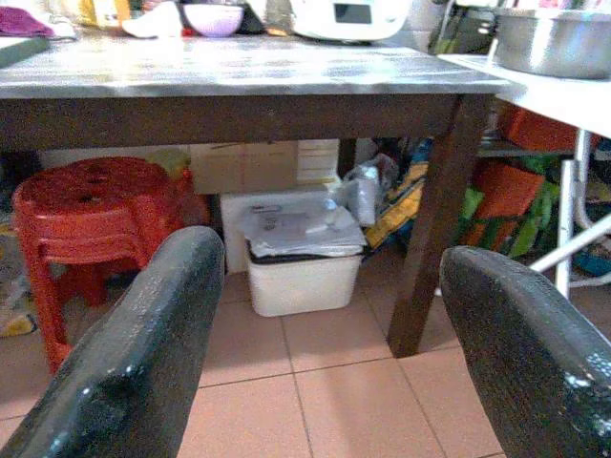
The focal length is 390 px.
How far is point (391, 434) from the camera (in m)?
0.87
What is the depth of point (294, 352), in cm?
103.8
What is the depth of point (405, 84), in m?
0.58
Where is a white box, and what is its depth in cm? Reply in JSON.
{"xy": [284, 288], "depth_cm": 107.2}
